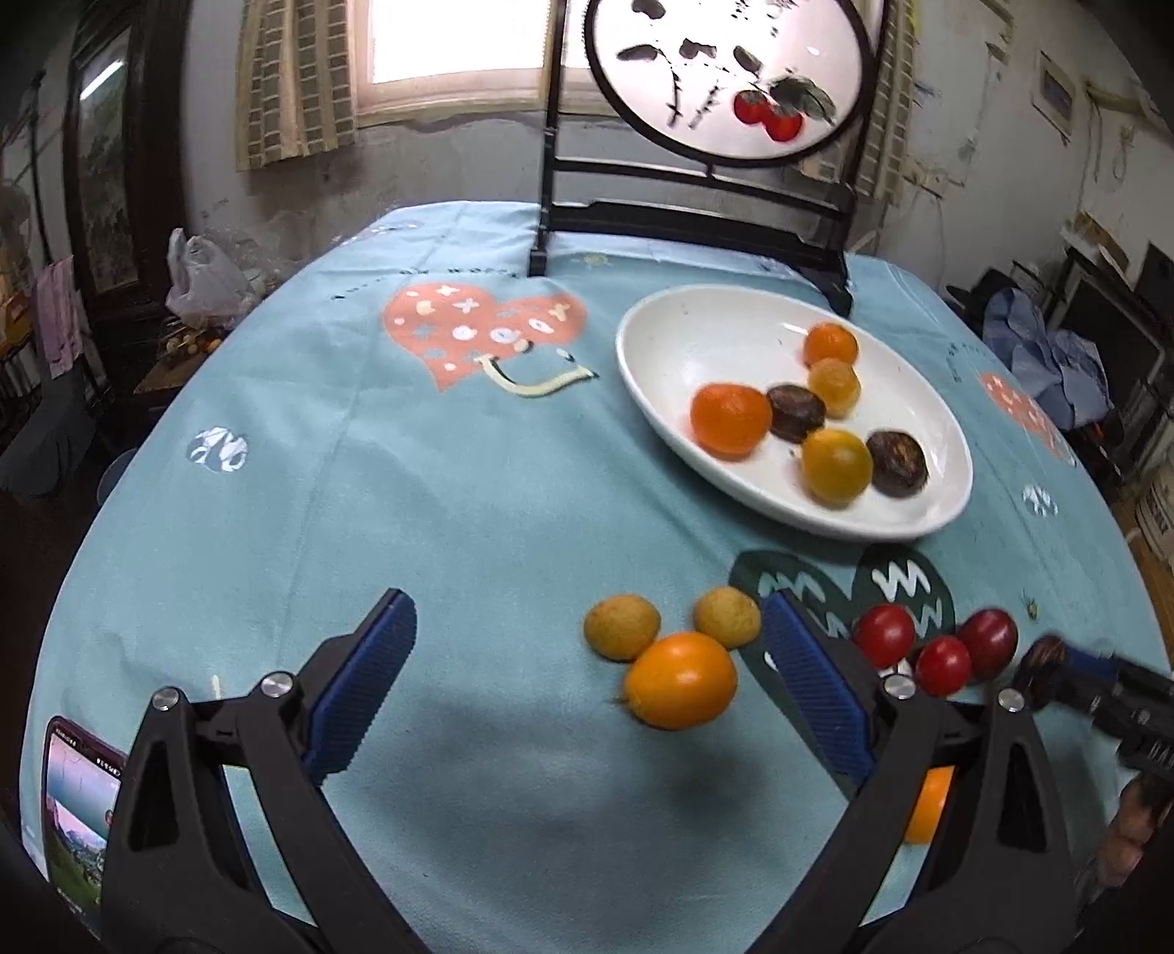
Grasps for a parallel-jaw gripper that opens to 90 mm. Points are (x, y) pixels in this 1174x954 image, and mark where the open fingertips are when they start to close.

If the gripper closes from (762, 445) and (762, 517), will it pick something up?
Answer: No

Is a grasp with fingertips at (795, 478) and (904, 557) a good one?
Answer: No

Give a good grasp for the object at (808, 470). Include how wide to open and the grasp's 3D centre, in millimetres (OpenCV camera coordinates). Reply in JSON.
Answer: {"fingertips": [[784, 449], [867, 512]], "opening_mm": 59, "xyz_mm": [129, 8, 219]}

